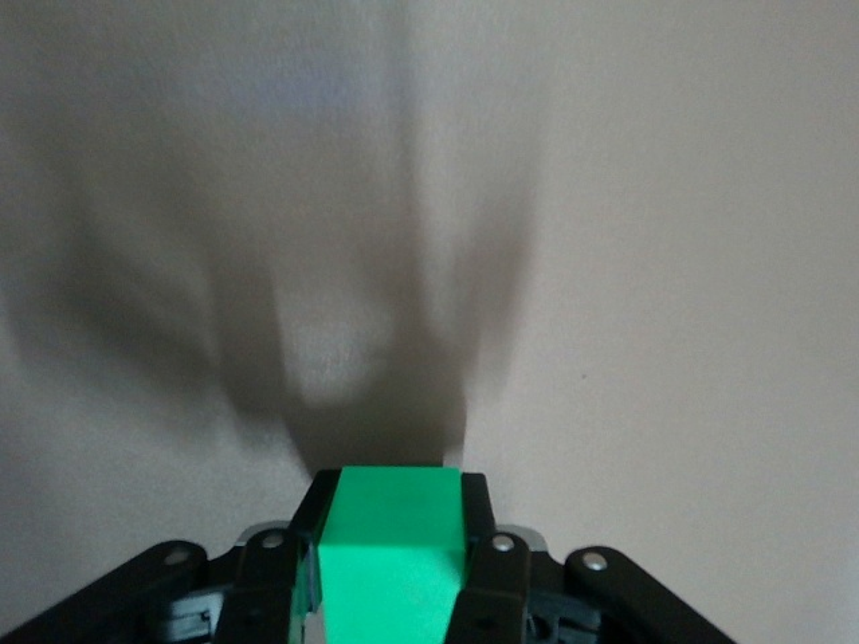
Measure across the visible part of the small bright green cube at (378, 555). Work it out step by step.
Real span ≈ 3.4 cm
Edges: (320, 555), (465, 555)
Span in the image = 465 − 320 = 145 px
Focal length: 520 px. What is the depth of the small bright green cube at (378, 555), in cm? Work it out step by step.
Distance = focal length × real span / span in the image = 520 × 3.4 / 145 = 12.2 cm
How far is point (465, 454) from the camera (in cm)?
17.0
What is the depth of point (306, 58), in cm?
11.7
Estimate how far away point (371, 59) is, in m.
0.120
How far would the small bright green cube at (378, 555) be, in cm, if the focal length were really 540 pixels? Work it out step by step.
Distance = focal length × real span / span in the image = 540 × 3.4 / 145 = 12.7 cm
